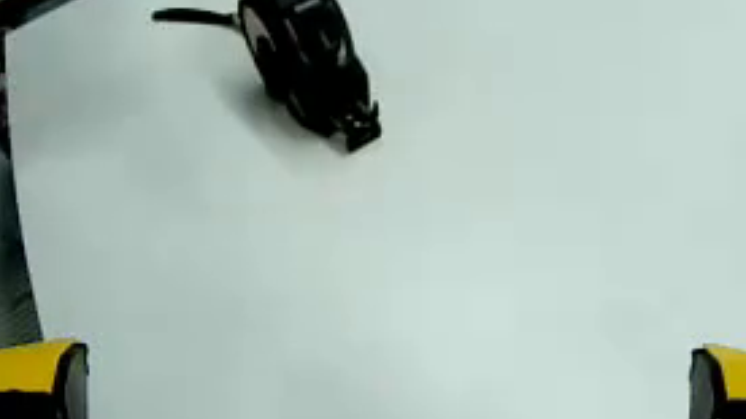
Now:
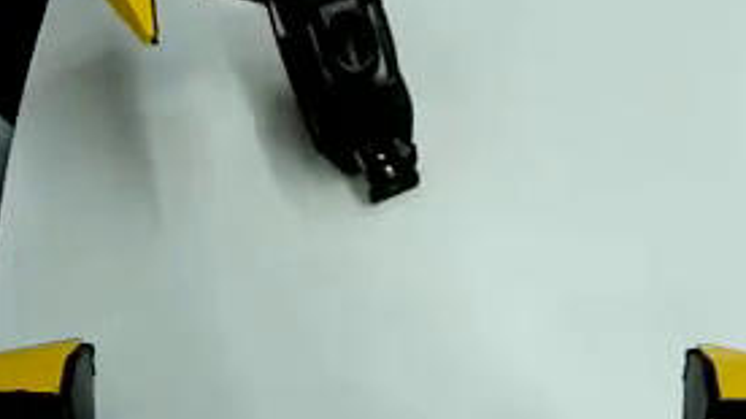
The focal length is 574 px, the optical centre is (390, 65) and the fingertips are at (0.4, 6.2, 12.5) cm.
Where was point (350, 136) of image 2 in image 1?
[325, 105]
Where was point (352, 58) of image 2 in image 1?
[325, 42]
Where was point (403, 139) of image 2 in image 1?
[363, 101]
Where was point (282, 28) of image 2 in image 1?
[260, 28]
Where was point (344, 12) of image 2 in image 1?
[313, 8]
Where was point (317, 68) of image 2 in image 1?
[295, 54]
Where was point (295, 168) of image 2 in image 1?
[280, 138]
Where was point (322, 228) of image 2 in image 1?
[314, 174]
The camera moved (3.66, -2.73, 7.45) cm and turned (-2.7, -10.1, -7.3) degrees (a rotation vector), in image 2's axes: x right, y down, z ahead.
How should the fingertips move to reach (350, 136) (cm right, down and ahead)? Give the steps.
In image 1: (325, 105)
Lens distortion: small
Corrected for the turn = (325, 105) rotated by (2.7, 10.1, 7.3) degrees = (423, 76)
Disparity in x = 423 − 350 = 73 px
Pixels from centre = 423 − 390 = 33 px
Depth = (focal length × move right − pixels from centre × move ahead) ÷ disparity = (574 × 3.66 − 33 × 7.45) ÷ 73 = (2100.84 − 245.85) ÷ 73 = 1854.99 ÷ 73 = 25.4 cm
Right of the camera = (x − centre x) × depth ÷ focal length = (350 − 390) × 25.4 ÷ 574 = -1.8 cm
Down from the camera = (y − centre y) × depth ÷ focal length = (136 − 65) × 25.4 ÷ 574 = 3.1 cm
Offset = (right, down, depth) − fingertips = (-1.8, 3.1, 25.4) − (0.4, 6.2, 12.5) = (-2.2, -3.1, 12.9) cm
Between the fingers? no
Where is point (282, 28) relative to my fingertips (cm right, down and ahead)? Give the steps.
In image 1: (260, 28)
Lens distortion: small
Corrected for the turn = (260, 28) rotated by (2.7, 10.1, 7.3) degrees = (370, -8)
Disparity in x = 370 − 282 = 88 px
Pixels from centre = 370 − 390 = -20 px
Depth = (focal length × move right − pixels from centre × move ahead) ÷ disparity = (574 × 3.66 − (-20) × 7.45) ÷ 88 = (2100.84 − (-149)) ÷ 88 = 2249.84 ÷ 88 = 25.6 cm
Right of the camera = (x − centre x) × depth ÷ focal length = (282 − 390) × 25.6 ÷ 574 = -4.8 cm
Down from the camera = (y − centre y) × depth ÷ focal length = (28 − 65) × 25.6 ÷ 574 = -1.7 cm
Offset = (right, down, depth) − fingertips = (-4.8, -1.7, 25.6) − (0.4, 6.2, 12.5) = (-5.2, -7.9, 13.1) cm
Between the fingers? no
